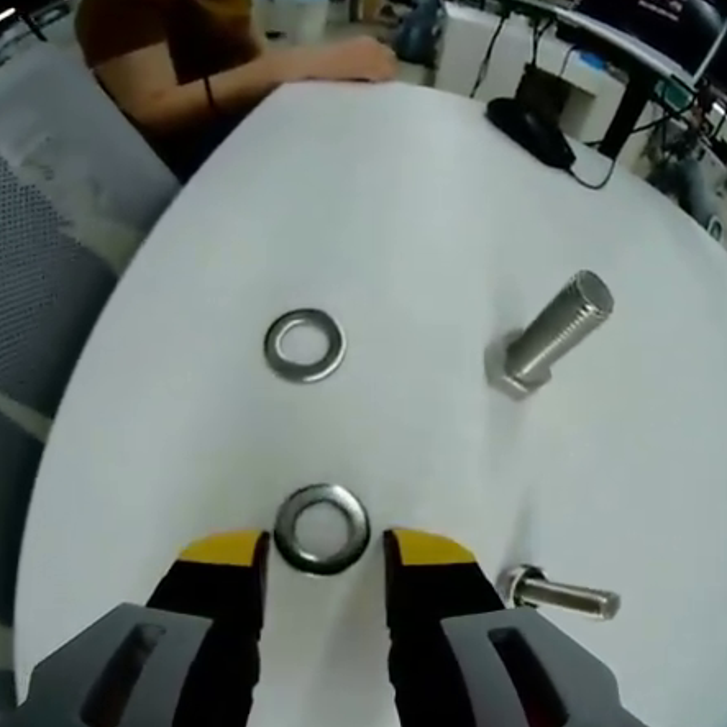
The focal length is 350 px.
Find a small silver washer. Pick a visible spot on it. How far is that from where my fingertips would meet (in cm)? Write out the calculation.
Where the fingertips would meet: pixel (324, 537), depth ≈ 12.5 cm
Small silver washer: pixel (302, 373), depth ≈ 14.9 cm
Ahead = object depth - fingertip depth = 14.9 - 12.5 = 2.4 cm
Right of the fingertips ≈ -0.9 cm
Down from the fingertips ≈ -6.4 cm
Total distance = √(ahead² + right² + down²) = √(2.4² + (-0.9)² + (-6.4)²) = 6.9 cm
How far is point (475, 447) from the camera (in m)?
0.134
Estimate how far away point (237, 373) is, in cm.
15.1
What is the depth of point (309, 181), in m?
0.203
